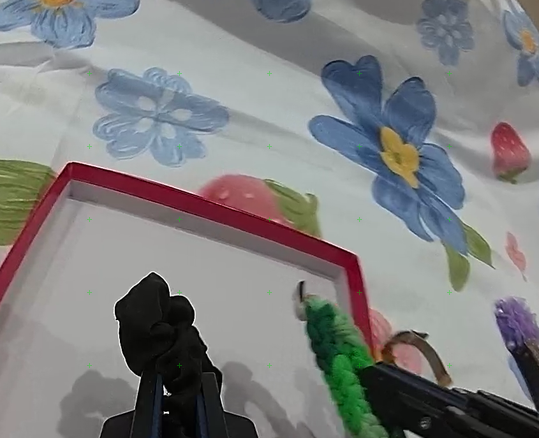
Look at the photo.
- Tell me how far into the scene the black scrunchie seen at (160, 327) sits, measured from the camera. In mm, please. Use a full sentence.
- The distance from the camera to the black scrunchie seen at (160, 327) comes out to 115 mm.
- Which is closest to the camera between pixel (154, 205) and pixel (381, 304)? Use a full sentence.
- Of pixel (154, 205) and pixel (381, 304), the shallower in depth is pixel (154, 205).
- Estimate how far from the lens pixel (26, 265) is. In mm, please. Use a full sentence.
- The range from the camera to pixel (26, 265) is 182 mm.
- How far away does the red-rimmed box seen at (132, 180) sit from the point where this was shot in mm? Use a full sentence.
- The red-rimmed box seen at (132, 180) has a depth from the camera of 243 mm.
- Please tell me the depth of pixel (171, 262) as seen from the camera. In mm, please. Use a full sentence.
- From the viewpoint of this photo, pixel (171, 262) is 235 mm away.
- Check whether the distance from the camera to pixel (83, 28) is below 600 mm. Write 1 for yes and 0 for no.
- 1
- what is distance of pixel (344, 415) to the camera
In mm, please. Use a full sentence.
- Pixel (344, 415) appears at a camera distance of 146 mm.
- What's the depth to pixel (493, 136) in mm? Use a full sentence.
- Relative to the camera, pixel (493, 136) sits at a depth of 587 mm.
